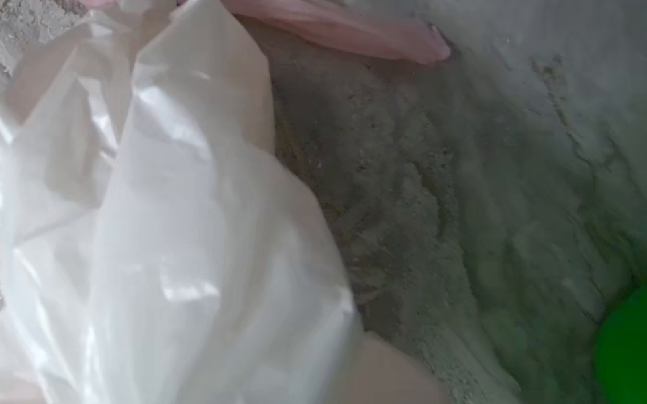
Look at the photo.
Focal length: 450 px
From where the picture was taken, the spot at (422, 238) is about 0.267 m away.
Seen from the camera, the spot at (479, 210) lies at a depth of 0.273 m.
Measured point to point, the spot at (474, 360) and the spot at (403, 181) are 0.094 m apart.
